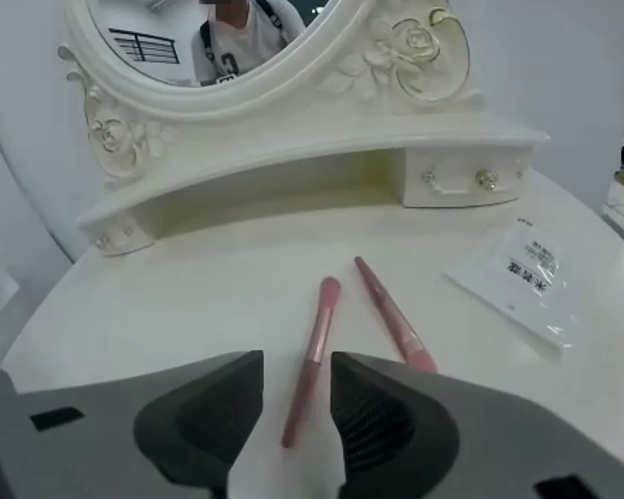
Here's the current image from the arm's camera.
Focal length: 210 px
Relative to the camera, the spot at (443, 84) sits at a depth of 9 inches.
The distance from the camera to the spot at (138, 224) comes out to 11 inches.
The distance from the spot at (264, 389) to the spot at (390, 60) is 15 inches.
